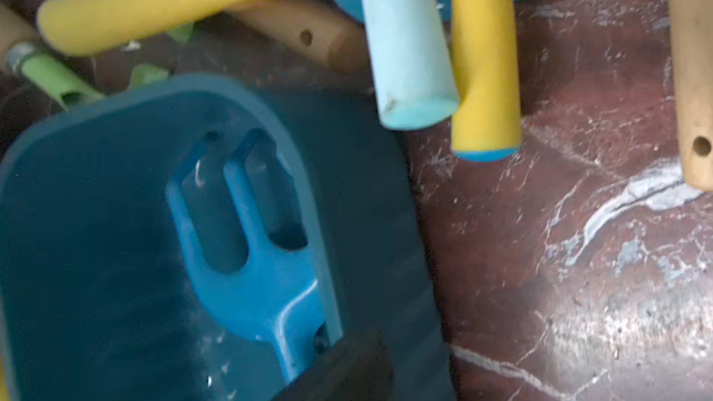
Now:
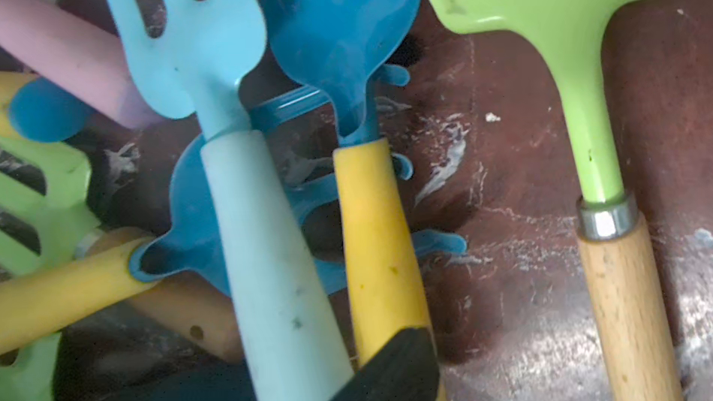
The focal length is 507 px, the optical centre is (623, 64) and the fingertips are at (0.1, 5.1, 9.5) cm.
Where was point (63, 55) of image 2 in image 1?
out of view
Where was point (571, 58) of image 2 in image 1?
out of view
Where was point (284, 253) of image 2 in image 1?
out of view
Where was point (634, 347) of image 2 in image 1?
[709, 55]
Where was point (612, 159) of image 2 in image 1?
out of view
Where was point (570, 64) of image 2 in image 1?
out of view
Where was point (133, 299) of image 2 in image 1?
[258, 9]
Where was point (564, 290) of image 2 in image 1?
[637, 48]
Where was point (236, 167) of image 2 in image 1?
out of view
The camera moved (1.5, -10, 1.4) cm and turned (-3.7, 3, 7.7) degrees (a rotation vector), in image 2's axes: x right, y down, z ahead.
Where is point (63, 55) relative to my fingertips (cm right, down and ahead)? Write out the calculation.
Same point in image 1: out of view, so can't triangulate
Estimated depth ≈ 19.6 cm
Right of the camera = (x − centre x) × depth ÷ focal length = (63 − 623) × 19.6 ÷ 507 = -21.6 cm
Down from the camera = (y − centre y) × depth ÷ focal length = (55 − 64) × 19.6 ÷ 507 = -0.3 cm
From the fingertips = (right, down, depth) − fingertips = (-21.6, -0.3, 19.6) − (0.1, 5.1, 9.5) = (-21.7, -5.4, 10.1) cm
Between the fingers? no
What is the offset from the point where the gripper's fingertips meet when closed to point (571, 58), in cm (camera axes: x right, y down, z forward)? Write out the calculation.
Same point in image 1: out of view, so can't triangulate
Estimated depth ≈ 14.9 cm
Right of the camera = (x − centre x) × depth ÷ focal length = (571 − 623) × 14.9 ÷ 507 = -1.5 cm
Down from the camera = (y − centre y) × depth ÷ focal length = (58 − 64) × 14.9 ÷ 507 = -0.2 cm
From the fingertips = (right, down, depth) − fingertips = (-1.5, -0.2, 14.9) − (0.1, 5.1, 9.5) = (-1.6, -5.3, 5.4) cm
Between the fingers? no
